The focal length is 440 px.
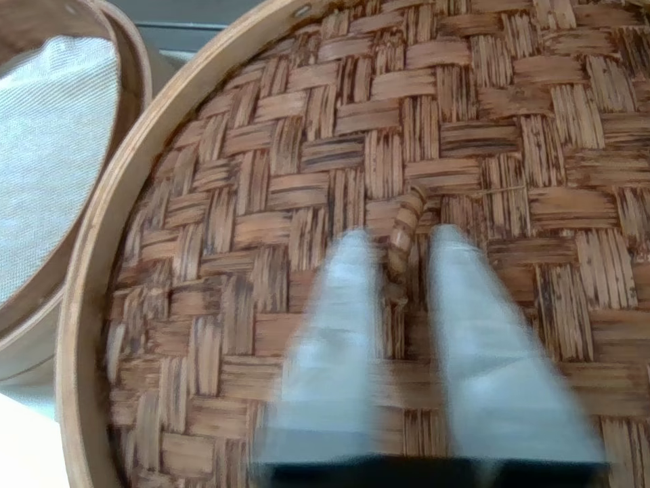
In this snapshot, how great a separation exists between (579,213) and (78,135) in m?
0.343

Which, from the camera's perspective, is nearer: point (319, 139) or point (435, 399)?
point (435, 399)

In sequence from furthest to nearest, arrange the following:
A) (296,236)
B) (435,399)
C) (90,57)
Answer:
(90,57) → (296,236) → (435,399)

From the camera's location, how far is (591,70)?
0.505ft

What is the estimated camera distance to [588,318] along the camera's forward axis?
0.411ft

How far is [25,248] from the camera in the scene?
12.62 inches

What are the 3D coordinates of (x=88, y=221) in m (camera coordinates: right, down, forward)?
(-0.106, -0.010, 0.205)

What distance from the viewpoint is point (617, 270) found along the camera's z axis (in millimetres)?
127

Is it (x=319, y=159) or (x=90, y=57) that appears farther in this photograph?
(x=90, y=57)

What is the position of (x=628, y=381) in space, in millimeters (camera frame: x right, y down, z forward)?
(88, 40, 117)

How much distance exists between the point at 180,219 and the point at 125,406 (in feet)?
0.255

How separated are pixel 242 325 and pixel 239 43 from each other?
138 mm

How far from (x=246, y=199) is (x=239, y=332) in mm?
55

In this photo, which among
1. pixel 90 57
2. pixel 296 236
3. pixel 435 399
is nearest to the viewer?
pixel 435 399

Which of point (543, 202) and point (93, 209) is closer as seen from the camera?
point (543, 202)

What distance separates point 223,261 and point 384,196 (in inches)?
2.74

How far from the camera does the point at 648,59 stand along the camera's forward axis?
0.149 metres

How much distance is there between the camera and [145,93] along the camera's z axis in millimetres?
288

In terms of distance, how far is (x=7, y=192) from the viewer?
0.350 metres

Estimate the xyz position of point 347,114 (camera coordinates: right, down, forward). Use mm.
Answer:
(10, -54, 182)

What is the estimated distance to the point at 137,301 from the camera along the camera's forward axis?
19.1cm

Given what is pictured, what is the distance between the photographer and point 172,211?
20.1cm

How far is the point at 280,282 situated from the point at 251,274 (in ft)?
0.044
